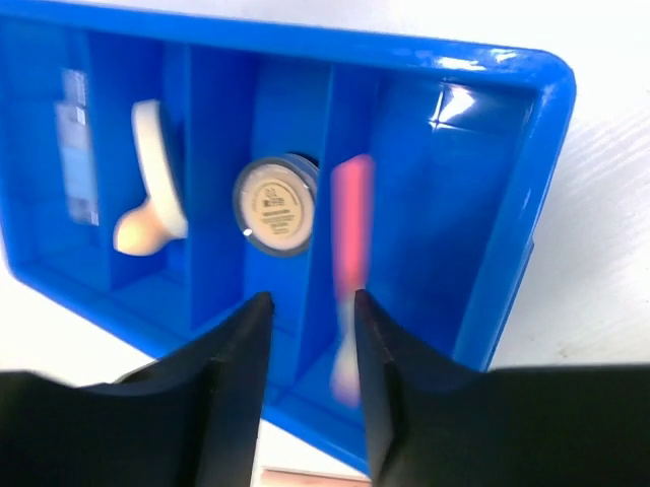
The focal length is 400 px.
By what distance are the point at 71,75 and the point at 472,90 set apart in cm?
27.8

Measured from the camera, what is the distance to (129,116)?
270 millimetres

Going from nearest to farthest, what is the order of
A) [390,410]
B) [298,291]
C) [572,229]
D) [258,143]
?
[390,410], [572,229], [258,143], [298,291]

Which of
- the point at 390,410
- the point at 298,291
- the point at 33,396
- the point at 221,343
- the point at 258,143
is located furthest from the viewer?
the point at 298,291

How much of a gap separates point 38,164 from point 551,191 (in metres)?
0.350

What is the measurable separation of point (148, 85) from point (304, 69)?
0.386 feet

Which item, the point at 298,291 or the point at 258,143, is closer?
the point at 258,143

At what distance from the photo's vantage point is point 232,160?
0.253m

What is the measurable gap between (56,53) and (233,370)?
31.8cm

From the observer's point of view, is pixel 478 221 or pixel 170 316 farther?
pixel 170 316

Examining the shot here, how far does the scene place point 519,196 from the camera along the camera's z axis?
13.0 centimetres

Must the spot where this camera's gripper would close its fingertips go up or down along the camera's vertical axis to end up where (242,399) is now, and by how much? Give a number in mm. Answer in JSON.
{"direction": "down", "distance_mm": 17}

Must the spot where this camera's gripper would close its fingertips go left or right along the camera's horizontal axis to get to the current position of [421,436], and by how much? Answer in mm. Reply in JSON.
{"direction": "right", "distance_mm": 18}

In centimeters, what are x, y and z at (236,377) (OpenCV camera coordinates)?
(-2.0, 2.9, 8.9)

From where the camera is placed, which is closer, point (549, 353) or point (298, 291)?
point (549, 353)

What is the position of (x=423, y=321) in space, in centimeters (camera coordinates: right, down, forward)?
(6.0, 4.6, 24.9)

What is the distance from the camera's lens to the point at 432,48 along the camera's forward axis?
0.420 feet

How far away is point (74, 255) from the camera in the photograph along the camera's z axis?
0.339m

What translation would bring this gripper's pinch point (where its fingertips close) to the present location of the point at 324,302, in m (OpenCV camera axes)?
(0.004, 0.015, 0.094)

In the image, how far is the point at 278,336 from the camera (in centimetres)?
28.0

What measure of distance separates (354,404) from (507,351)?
95 millimetres

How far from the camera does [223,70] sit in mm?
222

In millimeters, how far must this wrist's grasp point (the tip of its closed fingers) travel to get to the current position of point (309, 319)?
84

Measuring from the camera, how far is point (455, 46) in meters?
0.125

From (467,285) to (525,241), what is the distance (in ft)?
0.325

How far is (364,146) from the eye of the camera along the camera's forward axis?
22.6 cm

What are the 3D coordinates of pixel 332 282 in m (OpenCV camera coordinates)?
(0.003, 0.022, 0.244)
